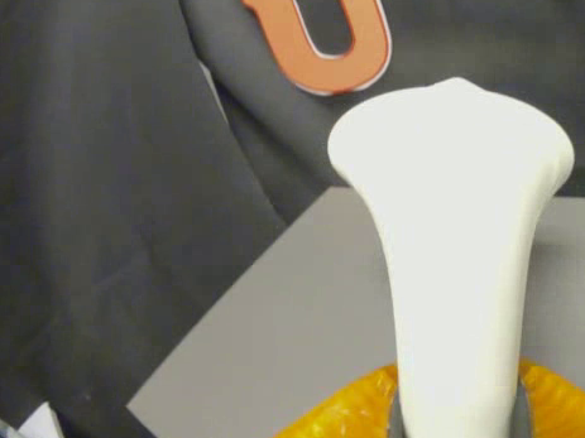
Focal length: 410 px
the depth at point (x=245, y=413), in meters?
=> Maybe 0.23 meters.
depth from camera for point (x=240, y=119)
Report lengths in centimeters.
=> Point (x=240, y=119) sits about 76 centimeters away.
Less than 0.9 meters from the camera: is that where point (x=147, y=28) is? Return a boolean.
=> true
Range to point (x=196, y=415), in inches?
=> The depth is 10 inches.
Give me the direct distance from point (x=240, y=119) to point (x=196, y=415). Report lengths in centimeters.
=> I'd say 63 centimeters.
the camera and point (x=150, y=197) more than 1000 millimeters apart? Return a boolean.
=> false
